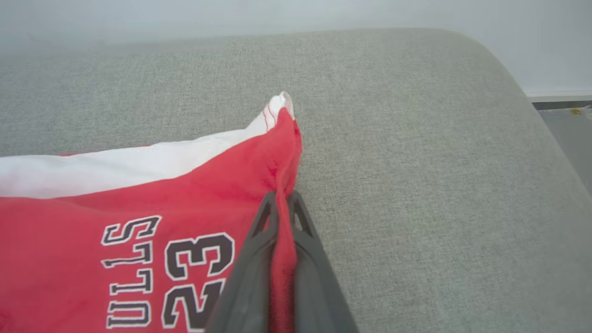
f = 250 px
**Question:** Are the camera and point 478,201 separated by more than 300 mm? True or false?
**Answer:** False.

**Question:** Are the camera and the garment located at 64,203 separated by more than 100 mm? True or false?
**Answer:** True.

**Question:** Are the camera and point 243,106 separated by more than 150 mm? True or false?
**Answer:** True.

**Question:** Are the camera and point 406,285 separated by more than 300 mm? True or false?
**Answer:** False.

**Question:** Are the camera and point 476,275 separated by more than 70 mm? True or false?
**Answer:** True.

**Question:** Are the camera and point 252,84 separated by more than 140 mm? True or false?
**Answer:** True.

